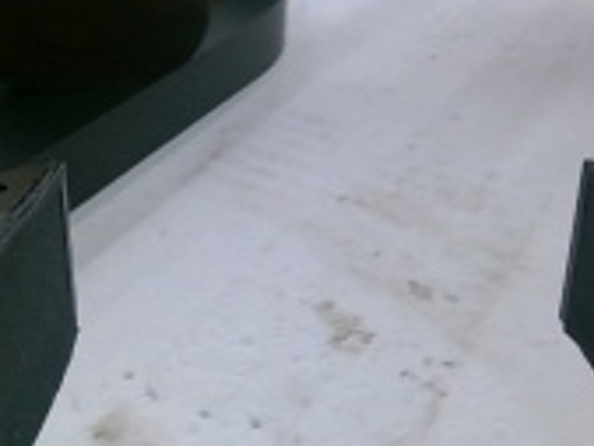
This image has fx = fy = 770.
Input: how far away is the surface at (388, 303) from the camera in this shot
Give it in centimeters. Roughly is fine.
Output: About 24cm.
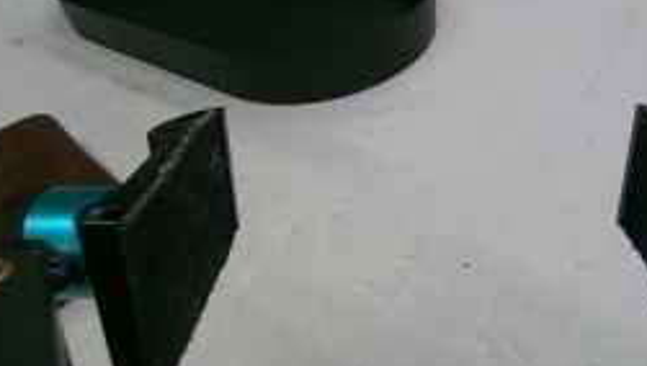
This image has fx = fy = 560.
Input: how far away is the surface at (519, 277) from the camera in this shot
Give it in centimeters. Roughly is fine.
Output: About 20cm.
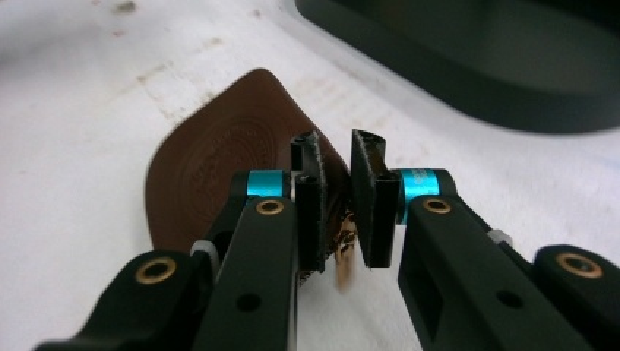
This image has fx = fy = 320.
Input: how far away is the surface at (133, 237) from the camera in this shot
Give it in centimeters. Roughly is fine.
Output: About 17cm.
